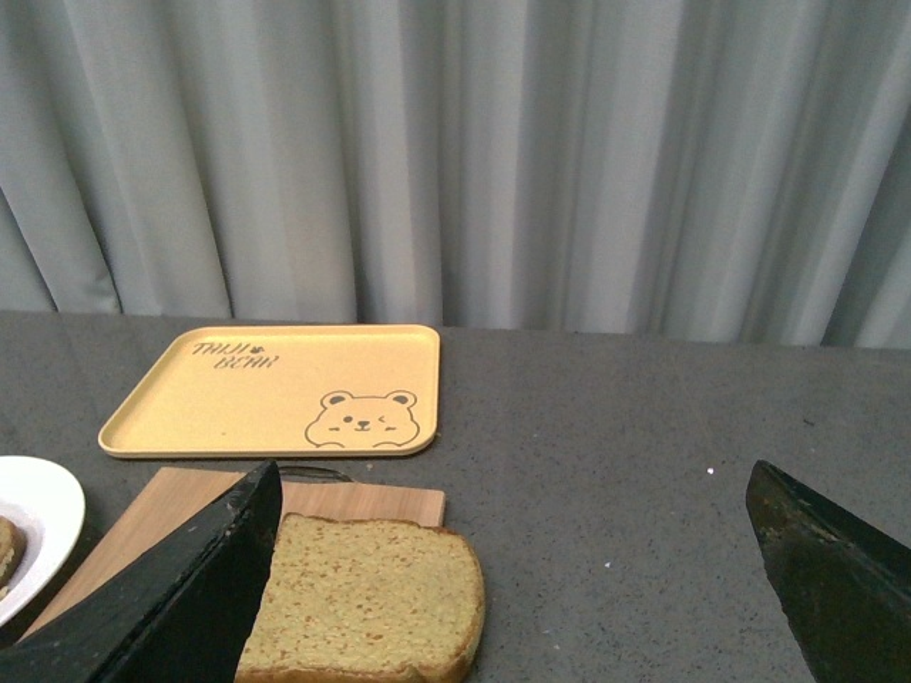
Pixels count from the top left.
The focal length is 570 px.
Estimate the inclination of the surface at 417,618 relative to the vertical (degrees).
88°.
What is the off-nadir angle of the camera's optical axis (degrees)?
61°.
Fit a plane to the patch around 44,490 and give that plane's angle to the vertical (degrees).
73°.
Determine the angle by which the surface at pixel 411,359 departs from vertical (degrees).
89°.
